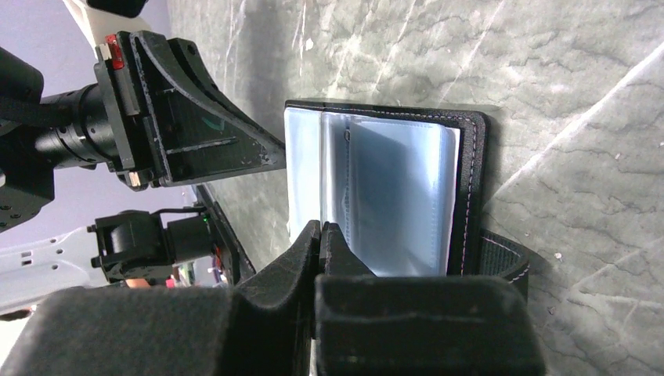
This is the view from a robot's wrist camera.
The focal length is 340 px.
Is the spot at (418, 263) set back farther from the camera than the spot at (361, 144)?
No
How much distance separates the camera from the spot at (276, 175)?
Roughly 28 centimetres
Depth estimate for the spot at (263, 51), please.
Roughly 26 centimetres
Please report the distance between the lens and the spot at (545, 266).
Roughly 10 centimetres
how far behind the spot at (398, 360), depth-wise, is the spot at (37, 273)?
Roughly 35 centimetres
